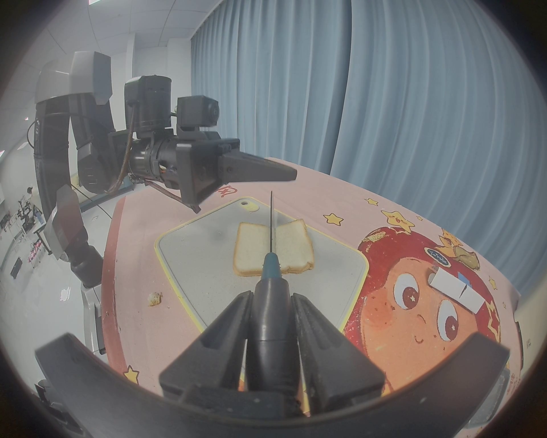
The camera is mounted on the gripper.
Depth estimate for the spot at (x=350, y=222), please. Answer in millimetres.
The spot at (x=350, y=222) sits about 252 mm away.

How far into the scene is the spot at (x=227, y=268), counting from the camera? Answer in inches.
Roughly 6.5 in.

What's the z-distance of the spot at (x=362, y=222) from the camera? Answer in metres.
I'd estimate 0.254 m.

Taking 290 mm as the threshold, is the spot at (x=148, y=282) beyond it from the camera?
no

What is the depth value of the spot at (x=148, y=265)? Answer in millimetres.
It's 157 mm away.

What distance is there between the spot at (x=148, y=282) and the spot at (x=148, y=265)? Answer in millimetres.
Around 29 mm.

